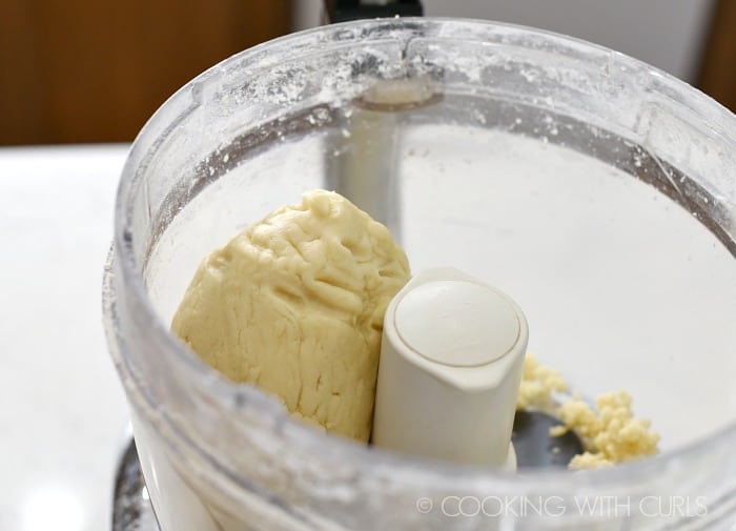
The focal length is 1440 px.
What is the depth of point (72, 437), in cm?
57.9
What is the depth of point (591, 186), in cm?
56.1
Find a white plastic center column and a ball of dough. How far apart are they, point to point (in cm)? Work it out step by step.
White plastic center column: pixel (450, 371), depth ≈ 45.0 cm
Ball of dough: pixel (300, 308), depth ≈ 46.8 cm
Difference in the image plane ≈ 5.2 cm
Depth difference = 46.8 − 45.0 = 1.8 cm
Straight-line distance = √(difference in the image plane² + depth difference²) = √(5.2² + 1.8²) = 5.5 cm
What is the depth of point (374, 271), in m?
0.484
